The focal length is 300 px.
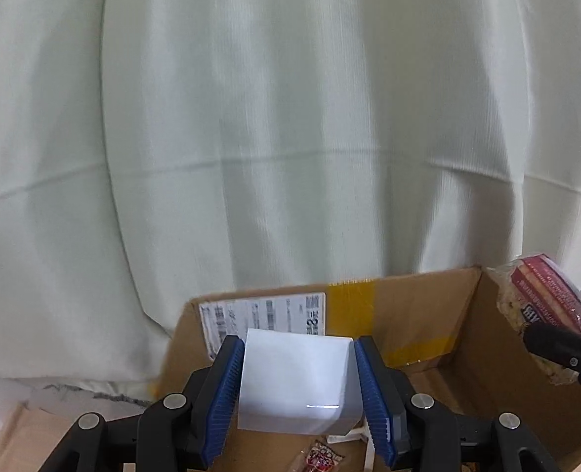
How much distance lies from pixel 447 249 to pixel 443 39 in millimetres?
215

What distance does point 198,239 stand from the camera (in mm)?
255

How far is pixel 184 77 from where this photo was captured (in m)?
0.196

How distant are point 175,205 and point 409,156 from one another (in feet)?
0.701

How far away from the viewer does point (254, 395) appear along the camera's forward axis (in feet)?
0.306

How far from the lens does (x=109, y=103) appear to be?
0.182m

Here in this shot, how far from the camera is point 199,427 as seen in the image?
2.50 inches

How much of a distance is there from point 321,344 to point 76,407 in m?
0.433

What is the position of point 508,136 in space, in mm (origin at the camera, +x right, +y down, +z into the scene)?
(196, -96, 214)

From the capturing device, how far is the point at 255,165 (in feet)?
0.811

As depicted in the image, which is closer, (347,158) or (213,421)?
(213,421)

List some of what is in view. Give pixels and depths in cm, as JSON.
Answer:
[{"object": "cardboard box", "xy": [427, 308], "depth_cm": 31.8}, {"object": "shipping label", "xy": [264, 318], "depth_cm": 29.8}, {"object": "white box", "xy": [296, 380], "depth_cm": 9.9}]

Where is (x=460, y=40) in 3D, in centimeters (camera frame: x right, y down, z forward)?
(14.3, -17.4, 19.2)

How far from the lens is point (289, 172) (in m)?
0.265

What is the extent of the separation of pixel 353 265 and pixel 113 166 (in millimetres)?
255

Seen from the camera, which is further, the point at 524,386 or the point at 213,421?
the point at 524,386

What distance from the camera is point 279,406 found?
0.300ft

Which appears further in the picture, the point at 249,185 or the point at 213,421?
the point at 249,185
